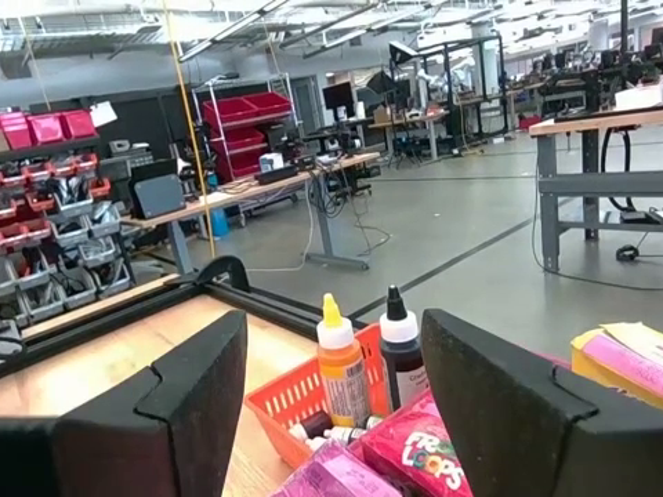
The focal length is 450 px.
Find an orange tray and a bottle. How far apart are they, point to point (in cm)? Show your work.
Orange tray: at (285, 401), depth ≈ 36.3 cm
Bottle: at (340, 358), depth ≈ 33.8 cm
Offset across the image ≈ 5.9 cm
Depth offset = 36.3 - 33.8 = 2.5 cm
Straight-line distance = √(offset across the image² + depth offset²) = √(5.9² + 2.5²) = 6.4 cm
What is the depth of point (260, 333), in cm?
58.6
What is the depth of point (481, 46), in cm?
533.3
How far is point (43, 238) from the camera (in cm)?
207.0
